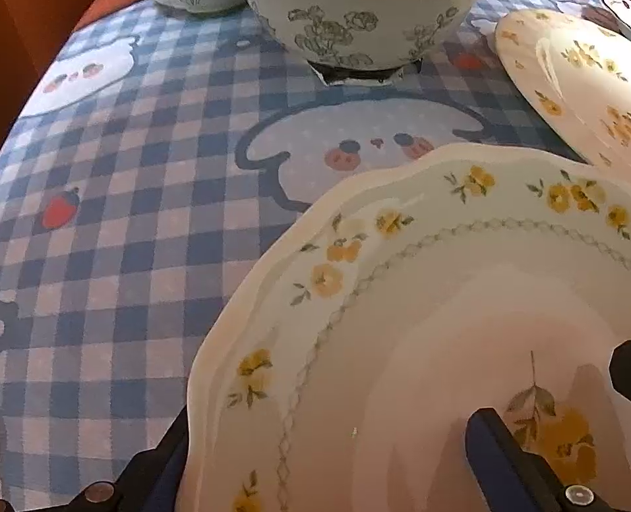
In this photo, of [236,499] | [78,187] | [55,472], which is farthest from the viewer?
[78,187]

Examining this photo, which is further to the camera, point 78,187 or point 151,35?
point 151,35

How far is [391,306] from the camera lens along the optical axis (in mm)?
123

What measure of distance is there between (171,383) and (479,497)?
0.109 metres

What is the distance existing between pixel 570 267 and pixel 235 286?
126 mm

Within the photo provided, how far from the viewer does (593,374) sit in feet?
0.382

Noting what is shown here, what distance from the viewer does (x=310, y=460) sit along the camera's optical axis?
0.101m

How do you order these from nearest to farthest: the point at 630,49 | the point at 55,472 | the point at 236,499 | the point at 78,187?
1. the point at 236,499
2. the point at 55,472
3. the point at 78,187
4. the point at 630,49

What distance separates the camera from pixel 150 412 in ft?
0.407

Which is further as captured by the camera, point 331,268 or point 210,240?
point 210,240

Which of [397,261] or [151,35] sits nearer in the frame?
[397,261]

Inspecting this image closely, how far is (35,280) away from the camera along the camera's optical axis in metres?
0.151

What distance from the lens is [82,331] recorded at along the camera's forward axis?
0.139 metres

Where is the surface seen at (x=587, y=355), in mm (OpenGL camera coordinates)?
(99, -34, -120)

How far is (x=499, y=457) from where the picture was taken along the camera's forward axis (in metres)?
0.081

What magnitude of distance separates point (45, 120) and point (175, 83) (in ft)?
0.302

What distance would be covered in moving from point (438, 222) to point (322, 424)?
0.242 ft

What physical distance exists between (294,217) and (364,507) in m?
0.109

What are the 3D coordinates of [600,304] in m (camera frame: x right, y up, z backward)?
(0.107, -0.015, -0.126)

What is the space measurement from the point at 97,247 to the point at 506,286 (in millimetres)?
164

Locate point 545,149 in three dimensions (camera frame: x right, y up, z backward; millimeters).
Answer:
(120, 59, -185)

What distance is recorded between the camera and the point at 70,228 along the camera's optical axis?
16.4cm

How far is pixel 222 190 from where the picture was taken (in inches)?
6.71
